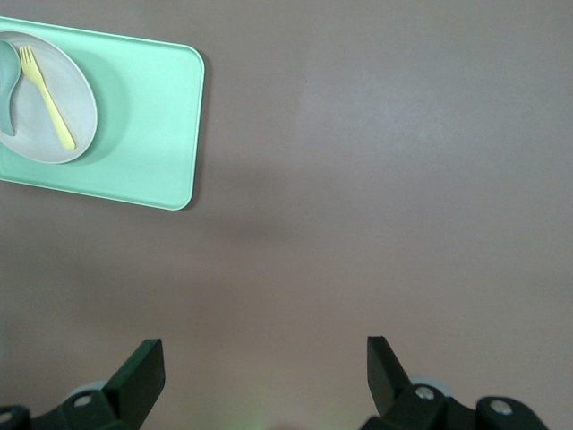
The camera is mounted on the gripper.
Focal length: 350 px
**Question:** Report the depth value at the tray at pixel [143, 116]. Report lengths in m.
**Answer:** Around 0.573 m.

**Question:** Report the depth value at the point at [430, 329]. Report lengths in m.
**Answer:** Around 0.608 m.

**Question:** Report the depth value at the point at [345, 357]. Report lengths in m.
**Answer:** Around 0.636 m.

**Question:** Report the depth value at the point at [159, 58]. Report lengths in m.
**Answer:** Around 0.550 m.

**Question:** Report the depth value at the point at [161, 150]. Report lengths in m.
**Answer:** Around 0.583 m.

